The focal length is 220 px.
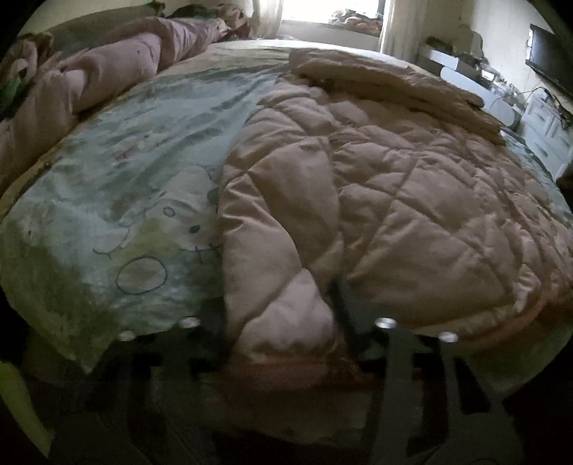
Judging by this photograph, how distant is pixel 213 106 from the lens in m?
0.28

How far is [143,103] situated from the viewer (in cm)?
35.9

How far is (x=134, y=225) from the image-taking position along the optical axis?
14.3cm

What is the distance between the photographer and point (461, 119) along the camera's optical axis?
0.884ft

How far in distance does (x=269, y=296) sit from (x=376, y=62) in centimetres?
45.4

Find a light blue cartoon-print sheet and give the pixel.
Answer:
[143,200]

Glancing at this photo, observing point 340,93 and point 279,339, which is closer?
point 279,339

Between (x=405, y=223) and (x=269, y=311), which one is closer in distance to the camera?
(x=269, y=311)

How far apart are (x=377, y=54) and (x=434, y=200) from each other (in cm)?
160.1

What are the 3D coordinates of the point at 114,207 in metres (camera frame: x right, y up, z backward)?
(-0.156, 0.018, -0.155)

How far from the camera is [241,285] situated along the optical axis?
9.1 centimetres

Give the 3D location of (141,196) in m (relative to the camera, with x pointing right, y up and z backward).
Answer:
(-0.128, 0.028, -0.163)

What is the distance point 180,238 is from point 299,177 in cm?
8.7

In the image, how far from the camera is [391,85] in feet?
0.86

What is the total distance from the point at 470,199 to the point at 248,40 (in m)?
1.83

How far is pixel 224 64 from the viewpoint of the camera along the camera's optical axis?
53.8 centimetres

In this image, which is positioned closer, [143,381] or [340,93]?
[143,381]

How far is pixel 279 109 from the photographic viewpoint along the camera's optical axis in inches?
7.30

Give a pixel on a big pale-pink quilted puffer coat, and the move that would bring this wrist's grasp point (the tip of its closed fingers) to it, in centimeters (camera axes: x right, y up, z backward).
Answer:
[376,200], offset (5.2, 5.0, 1.2)

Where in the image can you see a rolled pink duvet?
[107, 79]
